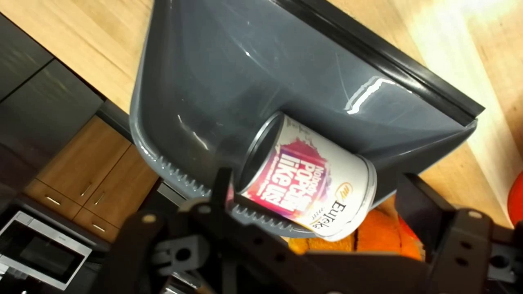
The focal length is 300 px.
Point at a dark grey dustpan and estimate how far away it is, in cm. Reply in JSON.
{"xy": [249, 58], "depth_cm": 23.7}
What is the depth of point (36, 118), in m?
1.80
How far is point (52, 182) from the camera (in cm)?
188.7
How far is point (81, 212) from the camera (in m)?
1.97
